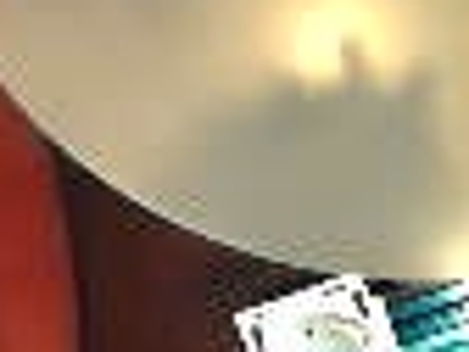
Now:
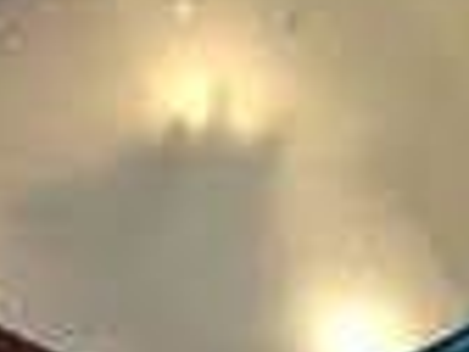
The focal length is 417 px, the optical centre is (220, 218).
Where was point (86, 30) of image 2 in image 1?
out of view
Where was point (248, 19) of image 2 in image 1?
out of view
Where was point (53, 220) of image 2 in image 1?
[218, 109]
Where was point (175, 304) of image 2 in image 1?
[346, 191]
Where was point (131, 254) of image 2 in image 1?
[299, 139]
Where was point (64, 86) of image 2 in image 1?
out of view
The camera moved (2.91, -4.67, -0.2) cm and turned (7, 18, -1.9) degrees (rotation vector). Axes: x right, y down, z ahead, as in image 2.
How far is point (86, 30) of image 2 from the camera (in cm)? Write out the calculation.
Match in image 1: out of view, so can't triangulate
Depth ≈ 28.6 cm
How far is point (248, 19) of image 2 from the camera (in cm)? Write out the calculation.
Match in image 1: out of view, so can't triangulate
Depth ≈ 30.1 cm
